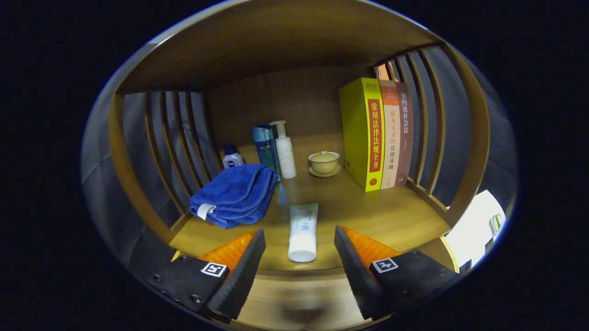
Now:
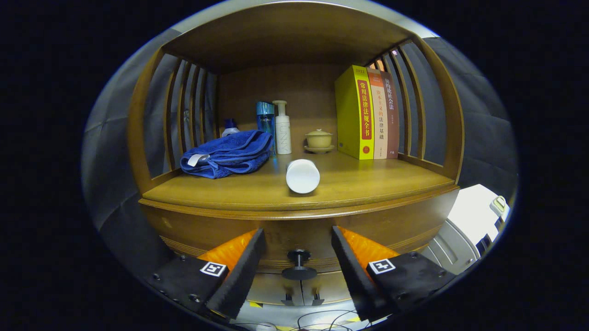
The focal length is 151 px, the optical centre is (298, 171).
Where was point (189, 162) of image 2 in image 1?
[199, 214]
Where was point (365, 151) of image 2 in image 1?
[372, 183]
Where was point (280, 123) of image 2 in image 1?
[282, 148]
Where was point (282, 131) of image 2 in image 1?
[284, 156]
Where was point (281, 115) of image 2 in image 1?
[282, 137]
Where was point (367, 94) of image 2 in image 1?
[379, 118]
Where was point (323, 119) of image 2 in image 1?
[327, 136]
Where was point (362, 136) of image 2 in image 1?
[370, 169]
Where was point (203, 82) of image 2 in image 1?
[188, 107]
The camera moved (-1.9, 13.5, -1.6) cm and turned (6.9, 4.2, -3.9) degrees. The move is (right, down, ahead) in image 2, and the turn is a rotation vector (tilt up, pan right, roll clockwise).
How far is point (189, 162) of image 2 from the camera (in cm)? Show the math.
Same point in image 1: (199, 214)
Lens distortion: too large to triangulate
Estimated depth ≈ 23.7 cm
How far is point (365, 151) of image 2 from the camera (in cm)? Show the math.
Same point in image 1: (372, 183)
Lens distortion: too large to triangulate
Estimated depth ≈ 33.6 cm
